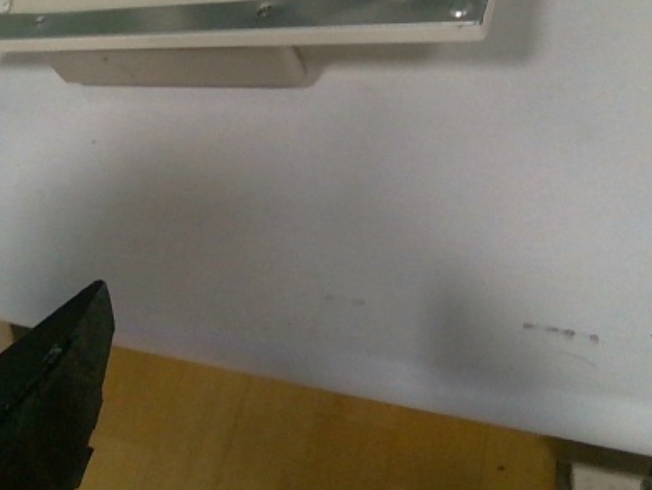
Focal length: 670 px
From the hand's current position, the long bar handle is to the left.
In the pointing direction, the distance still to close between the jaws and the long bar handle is 19.3cm.
